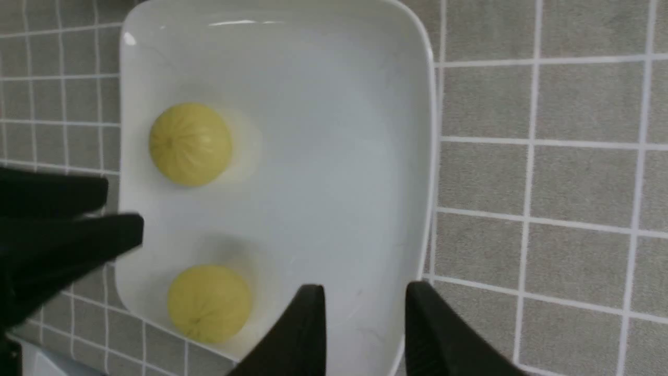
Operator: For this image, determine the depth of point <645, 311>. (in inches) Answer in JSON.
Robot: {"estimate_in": 9.1}
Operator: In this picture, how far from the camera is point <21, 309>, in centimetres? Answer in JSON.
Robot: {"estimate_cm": 20.2}
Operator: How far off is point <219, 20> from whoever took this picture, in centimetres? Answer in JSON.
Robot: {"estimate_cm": 32.2}
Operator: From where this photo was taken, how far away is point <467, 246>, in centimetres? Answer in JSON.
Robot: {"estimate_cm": 27.0}
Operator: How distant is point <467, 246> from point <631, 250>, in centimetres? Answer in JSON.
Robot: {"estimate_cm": 7.9}
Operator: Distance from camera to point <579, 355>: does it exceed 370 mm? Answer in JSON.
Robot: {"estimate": false}
